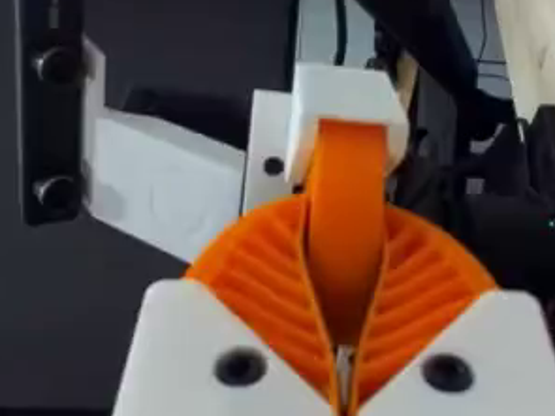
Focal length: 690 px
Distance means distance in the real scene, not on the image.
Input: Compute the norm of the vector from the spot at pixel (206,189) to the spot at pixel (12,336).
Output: approx. 219.4 centimeters
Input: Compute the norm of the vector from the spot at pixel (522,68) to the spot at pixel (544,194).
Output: approx. 15.2 centimeters
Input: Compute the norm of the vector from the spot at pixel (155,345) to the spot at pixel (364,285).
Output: approx. 5.6 centimeters
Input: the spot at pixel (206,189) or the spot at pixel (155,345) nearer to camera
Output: the spot at pixel (155,345)
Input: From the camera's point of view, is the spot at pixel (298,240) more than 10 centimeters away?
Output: yes
